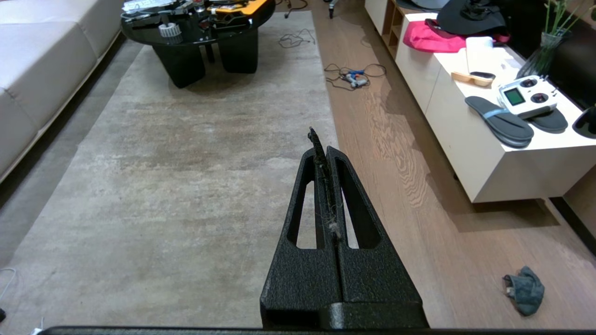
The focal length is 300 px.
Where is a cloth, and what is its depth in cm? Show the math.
Pixel: (524, 290)
Opposite edges: (511, 300), (540, 280)
Size in pixels = √((540 - 511)² + (300 - 280)²) = 35 px
True size ≈ 12.4 cm
Depth = focal length × true size / size in pixels = 300 × 12.4 / 35 = 106.3 cm
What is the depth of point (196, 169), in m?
1.513
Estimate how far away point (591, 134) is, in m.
1.025
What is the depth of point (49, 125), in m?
1.632
